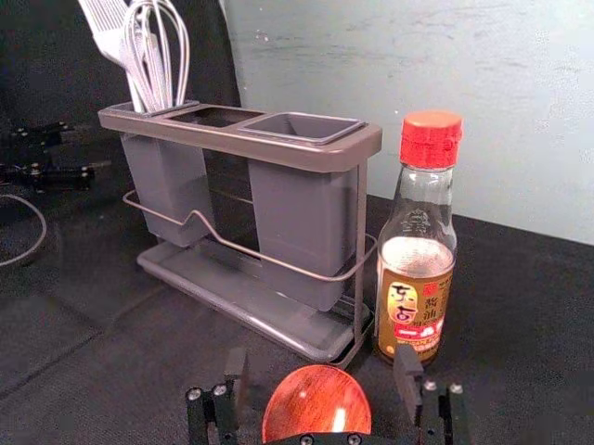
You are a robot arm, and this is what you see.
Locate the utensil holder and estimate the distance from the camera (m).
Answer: 348,153, 0.186 m
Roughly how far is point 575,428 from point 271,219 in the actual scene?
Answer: 0.223 m
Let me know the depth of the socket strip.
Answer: not in the image
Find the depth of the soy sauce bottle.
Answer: 0.213 m
